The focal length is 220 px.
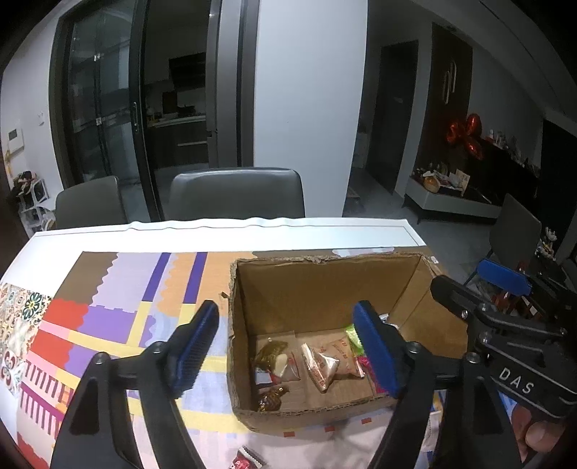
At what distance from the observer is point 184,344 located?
0.256ft

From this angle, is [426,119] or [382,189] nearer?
[426,119]

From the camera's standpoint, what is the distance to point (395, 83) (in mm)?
2103

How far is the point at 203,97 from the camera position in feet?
8.56

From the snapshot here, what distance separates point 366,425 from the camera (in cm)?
20.0

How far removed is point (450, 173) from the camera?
1.96 metres

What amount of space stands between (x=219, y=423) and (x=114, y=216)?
0.71 m

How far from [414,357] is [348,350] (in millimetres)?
212

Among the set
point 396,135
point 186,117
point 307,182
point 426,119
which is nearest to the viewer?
point 307,182

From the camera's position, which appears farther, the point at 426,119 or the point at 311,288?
the point at 426,119

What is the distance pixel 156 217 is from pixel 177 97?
248.1cm

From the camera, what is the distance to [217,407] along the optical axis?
21.7 centimetres

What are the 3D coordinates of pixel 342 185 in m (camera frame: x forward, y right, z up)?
(1.358, 0.364, 0.382)

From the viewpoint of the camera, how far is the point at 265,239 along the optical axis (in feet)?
1.65

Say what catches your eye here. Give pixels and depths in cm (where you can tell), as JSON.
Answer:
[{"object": "colourful tablecloth", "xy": [119, 318], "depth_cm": 29.8}, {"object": "open cardboard box", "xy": [317, 285], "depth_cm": 24.8}, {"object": "red-wrapped snack", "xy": [249, 460]}, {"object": "white table", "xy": [252, 235], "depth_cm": 51.4}]

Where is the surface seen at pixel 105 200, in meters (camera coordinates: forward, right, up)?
(0.565, -0.619, 0.155)

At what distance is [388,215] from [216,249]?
2114 mm

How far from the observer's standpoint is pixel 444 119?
5.400ft
